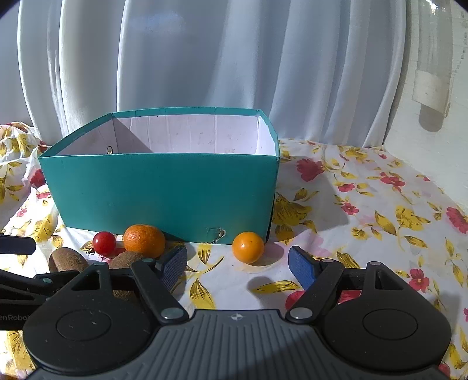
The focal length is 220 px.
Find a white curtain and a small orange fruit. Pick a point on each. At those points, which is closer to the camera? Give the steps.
White curtain: at (205, 58), depth ≈ 38.5 cm
Small orange fruit: at (248, 247), depth ≈ 20.8 cm
Compare the depths: 20.8 < 38.5
Answer: small orange fruit
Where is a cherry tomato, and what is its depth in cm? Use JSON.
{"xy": [104, 242], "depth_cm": 20.4}
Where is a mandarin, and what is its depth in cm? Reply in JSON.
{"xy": [144, 241], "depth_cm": 19.4}
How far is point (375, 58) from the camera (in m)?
0.399
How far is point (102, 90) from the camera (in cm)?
36.6
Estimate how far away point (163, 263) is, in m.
0.095
